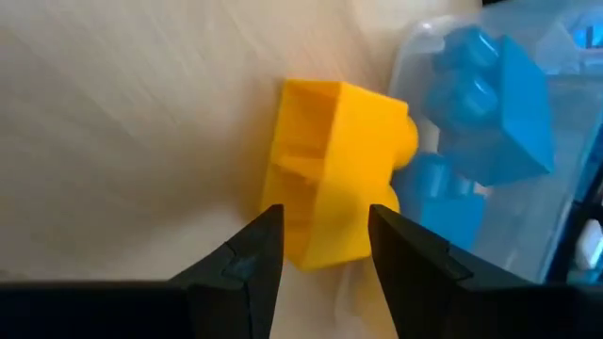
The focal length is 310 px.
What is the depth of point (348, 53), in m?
0.133
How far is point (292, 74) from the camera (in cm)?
11.9
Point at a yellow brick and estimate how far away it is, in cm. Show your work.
Location: (338, 179)
Edge pixels: (318, 268), (356, 86)
Size in the image = √((356 - 318)² + (268 - 86)²) = 186 px
True size ≈ 6.4 cm
Distance = focal length × true size / size in the image = 310 × 6.4 / 186 = 10.7 cm
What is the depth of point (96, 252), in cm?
9.3
